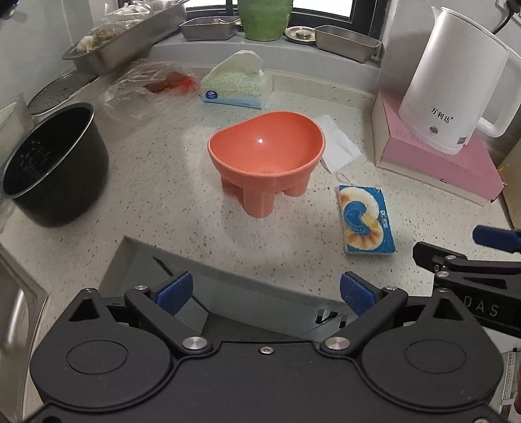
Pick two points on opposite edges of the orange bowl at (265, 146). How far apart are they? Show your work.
Actual size ≈ 12.0 cm
Edges: (252, 118), (292, 196)
Size in the image = √((292 - 252)² + (196 - 118)²) = 88 px
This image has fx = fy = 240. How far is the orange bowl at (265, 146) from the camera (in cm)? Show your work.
Depth = focal length · actual size / size in the image = 240 · 12.0 / 88 = 32.7 cm
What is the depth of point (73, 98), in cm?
36.2
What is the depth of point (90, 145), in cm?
26.6
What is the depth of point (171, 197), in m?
0.322
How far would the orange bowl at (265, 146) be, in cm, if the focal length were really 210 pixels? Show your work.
Depth = focal length · actual size / size in the image = 210 · 12.0 / 88 = 28.6 cm
